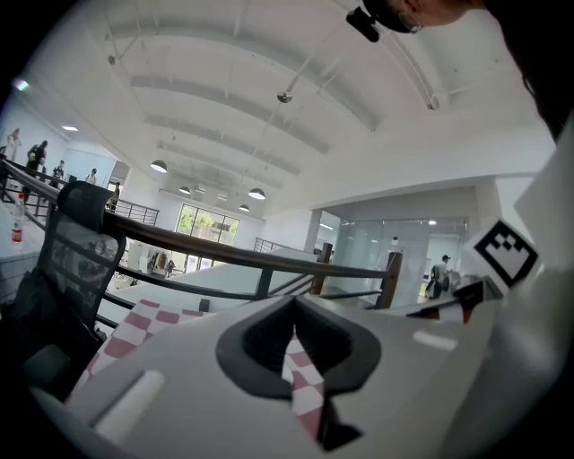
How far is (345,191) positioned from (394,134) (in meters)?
1.323

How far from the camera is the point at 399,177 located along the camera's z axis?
1509mm

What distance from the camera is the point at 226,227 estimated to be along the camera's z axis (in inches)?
201.83

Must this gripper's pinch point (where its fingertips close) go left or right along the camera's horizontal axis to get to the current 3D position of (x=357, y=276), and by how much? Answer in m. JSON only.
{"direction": "right", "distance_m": 0.541}

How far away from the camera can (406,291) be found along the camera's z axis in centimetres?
254.8

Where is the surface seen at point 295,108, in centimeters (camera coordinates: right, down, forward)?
(10.6, -248.2, 222.4)

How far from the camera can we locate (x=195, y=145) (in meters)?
3.405

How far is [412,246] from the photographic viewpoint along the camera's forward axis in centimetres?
270.4

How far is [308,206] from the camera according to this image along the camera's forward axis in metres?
3.588

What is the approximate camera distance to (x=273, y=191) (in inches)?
225.09

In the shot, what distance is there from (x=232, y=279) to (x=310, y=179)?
10.597ft

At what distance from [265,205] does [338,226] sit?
3.131 meters

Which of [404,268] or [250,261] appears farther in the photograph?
[404,268]

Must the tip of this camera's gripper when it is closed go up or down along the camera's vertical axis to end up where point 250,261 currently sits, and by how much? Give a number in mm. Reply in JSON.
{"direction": "down", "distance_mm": 95}

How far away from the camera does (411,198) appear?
2.203 m

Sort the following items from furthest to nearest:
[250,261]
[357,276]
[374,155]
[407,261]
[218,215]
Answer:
1. [218,215]
2. [407,261]
3. [374,155]
4. [357,276]
5. [250,261]

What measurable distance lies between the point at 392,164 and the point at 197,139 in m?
4.885

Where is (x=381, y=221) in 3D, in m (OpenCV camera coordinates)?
(2.708, -0.241, 3.579)

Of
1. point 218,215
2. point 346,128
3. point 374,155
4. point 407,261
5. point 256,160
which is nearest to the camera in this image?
point 374,155

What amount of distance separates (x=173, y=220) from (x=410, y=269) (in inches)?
315.06

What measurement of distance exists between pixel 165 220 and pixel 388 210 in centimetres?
763.2

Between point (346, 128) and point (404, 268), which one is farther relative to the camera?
point (404, 268)

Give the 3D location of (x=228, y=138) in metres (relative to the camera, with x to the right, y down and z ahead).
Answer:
(-1.816, -2.685, 3.322)

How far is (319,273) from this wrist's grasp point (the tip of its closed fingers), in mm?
765

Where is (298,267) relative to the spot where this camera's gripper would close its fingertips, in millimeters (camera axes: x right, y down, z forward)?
(36, 156, 625)

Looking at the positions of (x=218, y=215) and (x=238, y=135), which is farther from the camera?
(x=218, y=215)

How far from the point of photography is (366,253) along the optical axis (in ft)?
12.424
